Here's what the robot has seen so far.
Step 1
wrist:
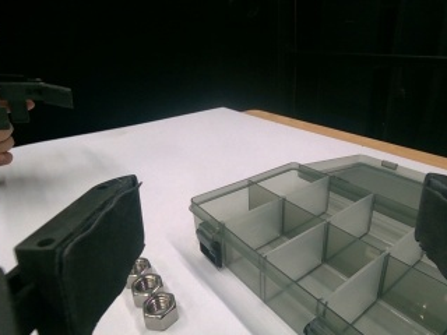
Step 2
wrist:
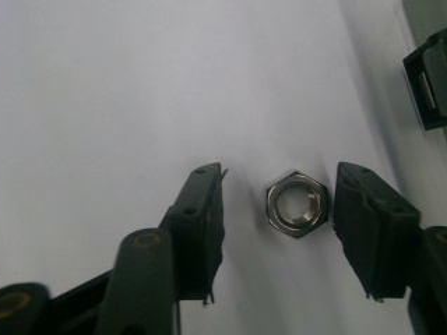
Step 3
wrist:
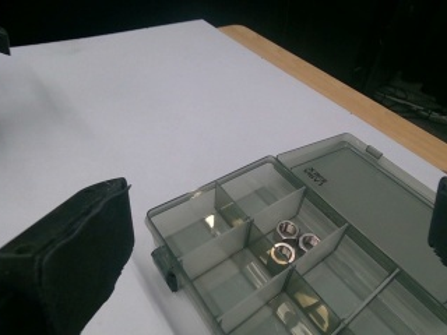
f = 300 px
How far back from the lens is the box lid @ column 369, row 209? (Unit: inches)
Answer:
11.5
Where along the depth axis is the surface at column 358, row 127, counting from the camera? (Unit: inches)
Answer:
15.9
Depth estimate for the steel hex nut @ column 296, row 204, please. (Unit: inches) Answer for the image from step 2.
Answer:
4.1
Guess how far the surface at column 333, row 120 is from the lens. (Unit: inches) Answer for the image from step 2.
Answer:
4.3
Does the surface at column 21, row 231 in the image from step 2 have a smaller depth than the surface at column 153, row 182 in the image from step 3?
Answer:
Yes
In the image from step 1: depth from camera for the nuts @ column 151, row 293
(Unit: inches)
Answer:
8.2
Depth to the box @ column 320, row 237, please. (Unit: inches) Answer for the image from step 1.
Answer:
8.7
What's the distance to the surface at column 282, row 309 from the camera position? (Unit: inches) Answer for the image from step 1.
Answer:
7.4
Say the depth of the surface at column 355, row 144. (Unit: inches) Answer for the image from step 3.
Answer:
14.2
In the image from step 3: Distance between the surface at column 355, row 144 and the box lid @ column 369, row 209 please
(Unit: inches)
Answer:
4.0
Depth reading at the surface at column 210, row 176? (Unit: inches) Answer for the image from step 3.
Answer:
12.8
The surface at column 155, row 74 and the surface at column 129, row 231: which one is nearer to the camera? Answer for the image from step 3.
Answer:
surface at column 129, row 231
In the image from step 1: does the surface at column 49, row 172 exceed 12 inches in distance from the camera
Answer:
Yes
